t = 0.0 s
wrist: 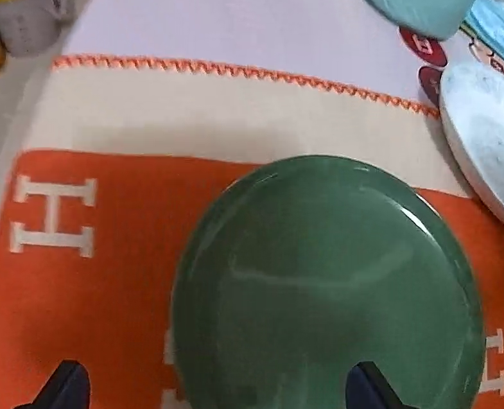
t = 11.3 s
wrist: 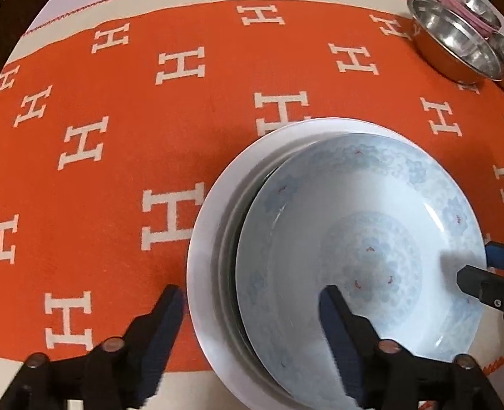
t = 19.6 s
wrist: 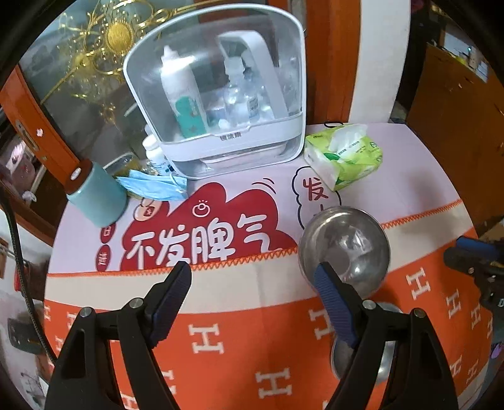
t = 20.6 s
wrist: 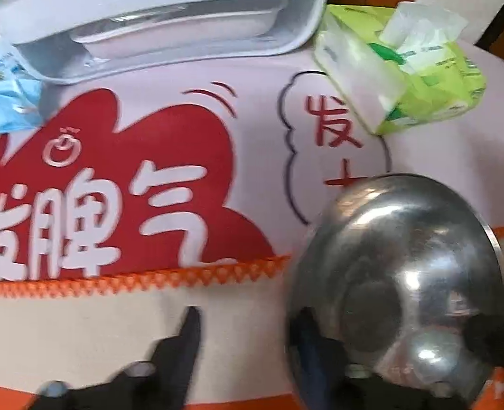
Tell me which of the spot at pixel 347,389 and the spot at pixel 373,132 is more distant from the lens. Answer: the spot at pixel 373,132
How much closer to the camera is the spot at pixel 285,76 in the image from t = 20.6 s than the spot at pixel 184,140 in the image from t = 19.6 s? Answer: 1.9 inches
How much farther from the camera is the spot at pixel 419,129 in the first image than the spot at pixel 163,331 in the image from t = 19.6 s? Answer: 8.1 inches
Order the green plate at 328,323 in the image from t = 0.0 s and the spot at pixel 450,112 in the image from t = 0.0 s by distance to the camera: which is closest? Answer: the green plate at 328,323 in the image from t = 0.0 s
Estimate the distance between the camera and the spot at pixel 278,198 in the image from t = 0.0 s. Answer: ~7.7 inches
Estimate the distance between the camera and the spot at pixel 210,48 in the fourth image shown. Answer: ~8.5 inches
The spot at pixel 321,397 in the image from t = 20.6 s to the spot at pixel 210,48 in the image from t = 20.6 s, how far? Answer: ~9.6 inches
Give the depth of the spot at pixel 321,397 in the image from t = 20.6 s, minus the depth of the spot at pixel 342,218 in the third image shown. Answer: -6.2 inches
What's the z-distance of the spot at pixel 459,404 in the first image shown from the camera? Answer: ~6.8 inches
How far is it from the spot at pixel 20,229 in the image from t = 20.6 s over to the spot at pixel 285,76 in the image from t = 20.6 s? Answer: ~9.4 inches
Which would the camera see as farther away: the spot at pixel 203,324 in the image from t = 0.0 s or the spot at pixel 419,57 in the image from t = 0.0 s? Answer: the spot at pixel 419,57 in the image from t = 0.0 s
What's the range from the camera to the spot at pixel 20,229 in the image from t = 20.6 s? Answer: ~6.5 inches
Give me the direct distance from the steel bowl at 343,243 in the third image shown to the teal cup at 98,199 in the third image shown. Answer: ~17.3 inches
